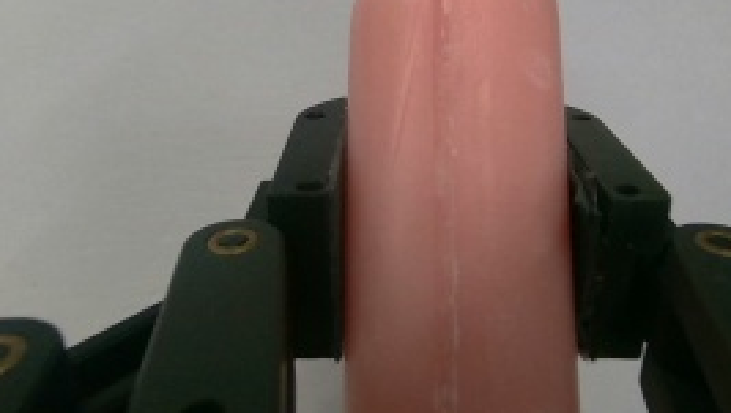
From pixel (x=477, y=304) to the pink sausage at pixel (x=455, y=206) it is 1 centimetre.
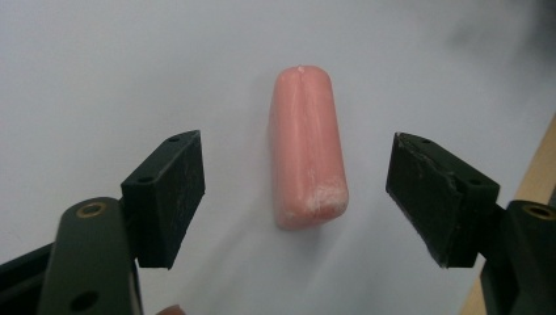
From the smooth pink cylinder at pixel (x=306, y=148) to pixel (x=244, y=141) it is 7 centimetres.
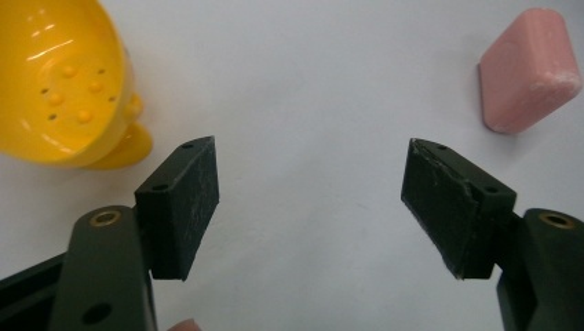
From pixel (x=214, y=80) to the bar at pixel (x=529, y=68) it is 21 centimetres.
